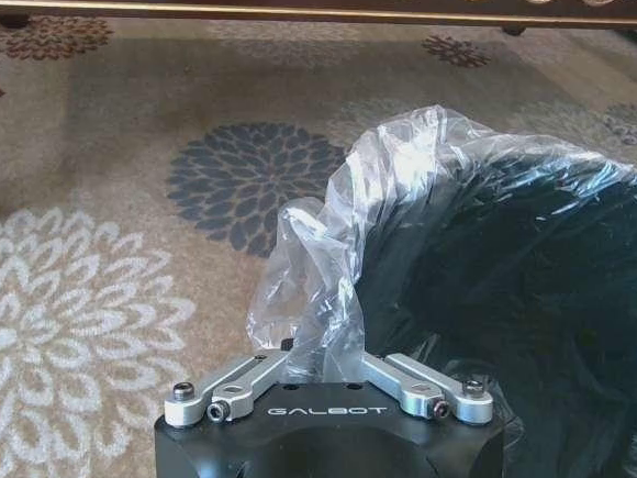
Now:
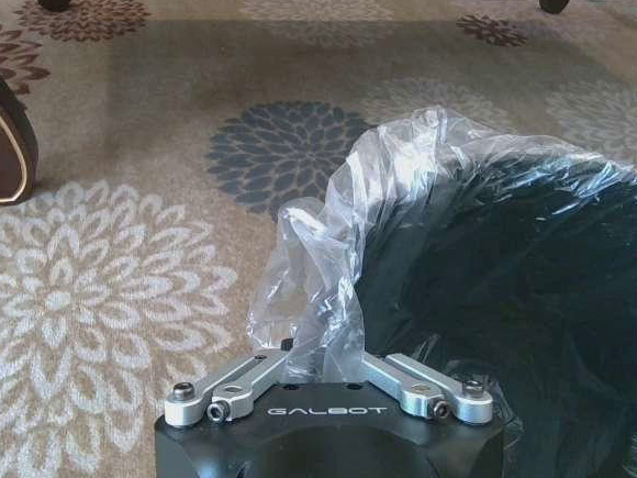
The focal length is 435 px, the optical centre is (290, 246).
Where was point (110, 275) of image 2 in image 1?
[60, 309]
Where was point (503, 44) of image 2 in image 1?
[466, 65]
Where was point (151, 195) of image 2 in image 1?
[107, 222]
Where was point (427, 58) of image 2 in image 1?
[392, 79]
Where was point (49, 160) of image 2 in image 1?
[0, 187]
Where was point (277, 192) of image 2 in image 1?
[238, 218]
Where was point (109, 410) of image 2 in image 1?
[53, 459]
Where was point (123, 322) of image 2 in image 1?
[72, 361]
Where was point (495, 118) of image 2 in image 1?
hidden
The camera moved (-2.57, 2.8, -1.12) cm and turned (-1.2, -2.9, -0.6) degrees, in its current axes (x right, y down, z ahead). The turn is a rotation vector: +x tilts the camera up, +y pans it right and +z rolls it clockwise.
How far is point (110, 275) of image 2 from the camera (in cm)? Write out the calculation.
Same point in image 1: (60, 309)
Lens distortion: small
Without the rotation = (60, 309) rotated by (1.2, 2.9, 0.6) degrees = (87, 296)
Disparity in x = 87 - 110 = -23 px
Pixels from centre = 87 - 290 = -203 px
Depth = (focal length * move right - pixels from centre * move ahead) / disparity = (435 * (-2.57) - (-203) * (-1.12)) / (-23) = (-1117.95 - 227.36) / (-23) = -1345.31 / (-23) = 58.5 cm
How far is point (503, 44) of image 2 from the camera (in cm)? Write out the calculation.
Same point in image 1: (466, 65)
Lens distortion: small
Without the rotation = (466, 65) rotated by (1.2, 2.9, 0.6) degrees = (496, 52)
Disparity in y = 52 - 44 = 8 px, too small to triangulate
Depth ≈ 122.6 cm
